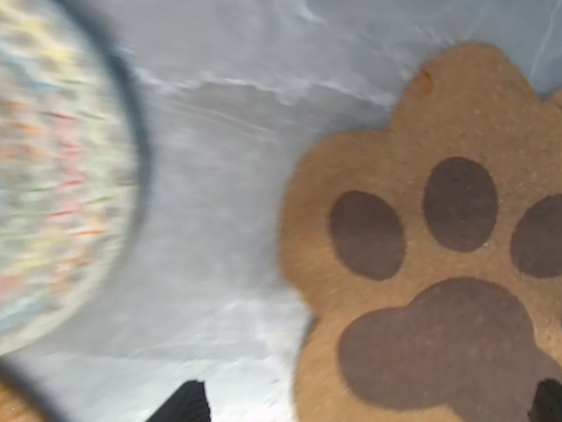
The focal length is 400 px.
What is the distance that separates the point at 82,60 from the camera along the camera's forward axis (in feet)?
0.381

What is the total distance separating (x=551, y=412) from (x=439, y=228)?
0.046 metres

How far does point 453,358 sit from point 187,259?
81mm

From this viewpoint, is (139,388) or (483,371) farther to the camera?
(139,388)

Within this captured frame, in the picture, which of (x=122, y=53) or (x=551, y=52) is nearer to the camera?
(x=551, y=52)

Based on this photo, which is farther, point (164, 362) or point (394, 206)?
point (164, 362)

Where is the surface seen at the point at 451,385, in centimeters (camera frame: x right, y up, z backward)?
(5.0, -4.8, -11.2)

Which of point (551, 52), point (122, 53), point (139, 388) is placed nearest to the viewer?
point (551, 52)

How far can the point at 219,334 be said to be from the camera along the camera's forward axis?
13.0cm

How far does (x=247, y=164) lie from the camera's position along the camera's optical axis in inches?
4.62

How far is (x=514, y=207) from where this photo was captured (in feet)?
0.321

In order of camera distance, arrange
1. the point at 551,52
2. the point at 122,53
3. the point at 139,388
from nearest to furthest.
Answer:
the point at 551,52
the point at 122,53
the point at 139,388

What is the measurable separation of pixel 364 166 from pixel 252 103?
0.035 m

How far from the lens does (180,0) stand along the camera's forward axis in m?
0.113

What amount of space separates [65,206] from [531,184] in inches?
5.01

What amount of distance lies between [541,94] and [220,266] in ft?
0.334

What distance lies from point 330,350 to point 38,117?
0.098 m

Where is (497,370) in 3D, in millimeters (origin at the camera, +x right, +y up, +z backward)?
(62, -43, -108)

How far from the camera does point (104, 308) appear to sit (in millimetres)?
138

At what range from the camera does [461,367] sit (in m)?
0.110

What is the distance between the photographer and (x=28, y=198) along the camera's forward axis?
127 mm

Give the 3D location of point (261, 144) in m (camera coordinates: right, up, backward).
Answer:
(-0.004, 0.018, -0.115)

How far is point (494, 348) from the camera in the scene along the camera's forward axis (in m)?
0.106
